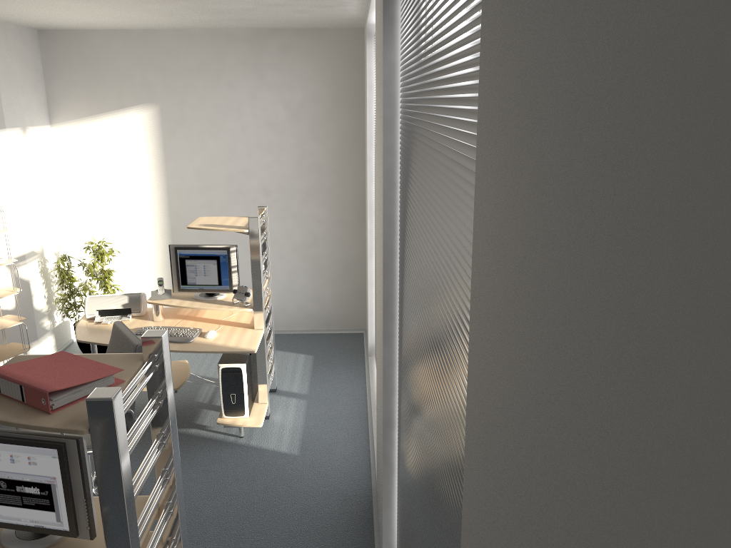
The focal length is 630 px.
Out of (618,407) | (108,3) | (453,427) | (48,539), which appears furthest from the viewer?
(108,3)

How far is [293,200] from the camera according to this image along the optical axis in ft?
20.6

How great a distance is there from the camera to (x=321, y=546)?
3444 millimetres

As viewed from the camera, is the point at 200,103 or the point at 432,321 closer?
the point at 432,321

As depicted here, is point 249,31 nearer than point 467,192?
No

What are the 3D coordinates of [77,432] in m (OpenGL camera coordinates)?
(-0.79, -0.43, -1.74)

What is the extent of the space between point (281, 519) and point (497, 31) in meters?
3.58

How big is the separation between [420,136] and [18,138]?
487cm

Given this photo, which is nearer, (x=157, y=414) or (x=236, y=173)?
(x=157, y=414)

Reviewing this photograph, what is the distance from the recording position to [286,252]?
21.0 ft

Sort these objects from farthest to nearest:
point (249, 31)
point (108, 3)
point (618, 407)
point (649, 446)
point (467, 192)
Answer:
point (249, 31), point (108, 3), point (467, 192), point (618, 407), point (649, 446)

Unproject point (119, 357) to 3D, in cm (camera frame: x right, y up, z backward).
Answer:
(-87, -29, -223)

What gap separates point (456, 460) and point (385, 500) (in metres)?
1.97

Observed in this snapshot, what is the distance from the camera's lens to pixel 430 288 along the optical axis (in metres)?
1.61

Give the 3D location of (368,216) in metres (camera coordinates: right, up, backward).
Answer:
(0.03, 0.50, -5.52)

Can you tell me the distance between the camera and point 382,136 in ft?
8.69

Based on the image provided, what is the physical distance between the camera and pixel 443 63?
1326 mm

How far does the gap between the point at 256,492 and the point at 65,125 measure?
13.5 feet

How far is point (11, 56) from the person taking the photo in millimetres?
5350

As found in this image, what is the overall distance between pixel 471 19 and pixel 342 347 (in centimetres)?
533

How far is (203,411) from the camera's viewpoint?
16.3ft

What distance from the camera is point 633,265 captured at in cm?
28

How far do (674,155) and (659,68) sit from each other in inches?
1.6
